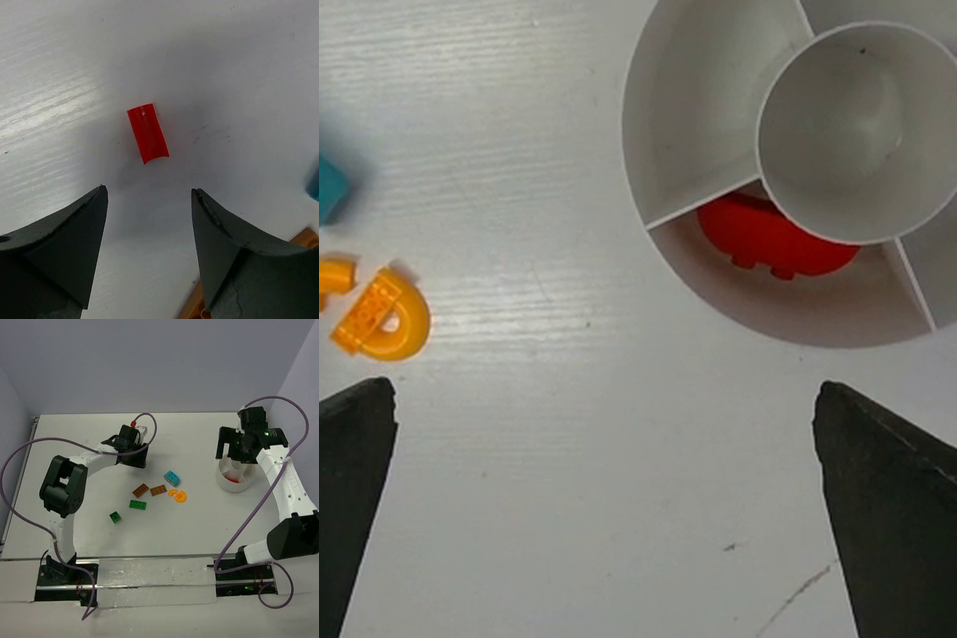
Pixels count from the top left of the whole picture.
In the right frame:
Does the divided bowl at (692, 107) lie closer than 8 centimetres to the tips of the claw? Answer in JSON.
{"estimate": false}
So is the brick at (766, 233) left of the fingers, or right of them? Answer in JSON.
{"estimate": "right"}
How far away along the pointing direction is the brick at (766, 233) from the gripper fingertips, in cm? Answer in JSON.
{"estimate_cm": 11.8}
